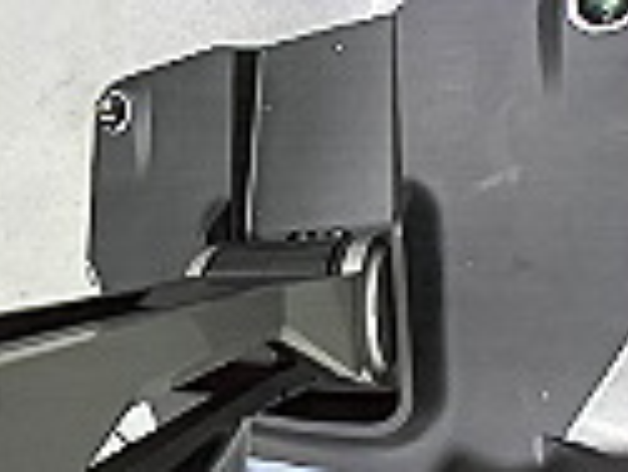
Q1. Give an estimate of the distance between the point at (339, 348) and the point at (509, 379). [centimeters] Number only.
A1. 15.1

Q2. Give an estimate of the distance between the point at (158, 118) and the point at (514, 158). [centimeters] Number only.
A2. 41.7

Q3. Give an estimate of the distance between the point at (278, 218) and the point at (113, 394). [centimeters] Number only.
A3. 35.7

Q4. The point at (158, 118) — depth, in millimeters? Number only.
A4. 568

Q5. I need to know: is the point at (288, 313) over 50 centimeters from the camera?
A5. no

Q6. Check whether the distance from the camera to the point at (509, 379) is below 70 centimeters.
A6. yes

